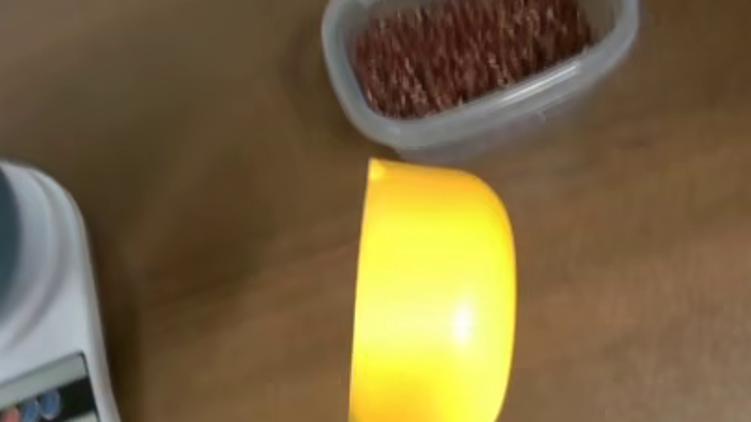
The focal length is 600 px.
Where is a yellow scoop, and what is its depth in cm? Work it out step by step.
Location: (435, 282)
Edge pixels: (356, 304), (513, 319)
Size in pixels = √((513 − 356)² + (319 − 304)²) = 158 px
Actual size ≈ 2.8 cm
Depth = focal length × actual size ÷ size in pixels = 600 × 2.8 ÷ 158 = 10.6 cm
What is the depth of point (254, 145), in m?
0.41
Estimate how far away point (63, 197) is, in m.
0.41
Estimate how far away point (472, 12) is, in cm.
35.9
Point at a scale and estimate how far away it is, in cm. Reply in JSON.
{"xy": [0, 417], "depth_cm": 36.1}
